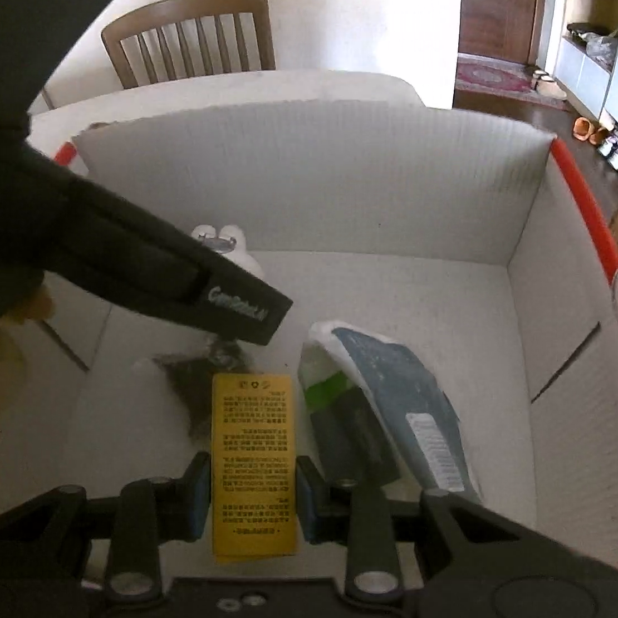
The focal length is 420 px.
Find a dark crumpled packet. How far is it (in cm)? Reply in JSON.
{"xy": [197, 383], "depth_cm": 23.1}
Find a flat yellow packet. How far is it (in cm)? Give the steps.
Location: (254, 461)
Opposite edges: (253, 373), (253, 559)
Apparent size = 559 − 373 = 186 px
Physical size ≈ 6.4 cm
Depth = focal length × physical size ÷ apparent size = 420 × 6.4 ÷ 186 = 14.5 cm
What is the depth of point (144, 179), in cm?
22.9
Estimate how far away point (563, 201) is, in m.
0.147
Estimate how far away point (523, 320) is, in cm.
20.7
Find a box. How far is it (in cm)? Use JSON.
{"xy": [320, 177], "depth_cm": 21.4}
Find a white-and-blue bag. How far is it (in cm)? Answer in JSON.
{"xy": [381, 411], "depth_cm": 13.7}
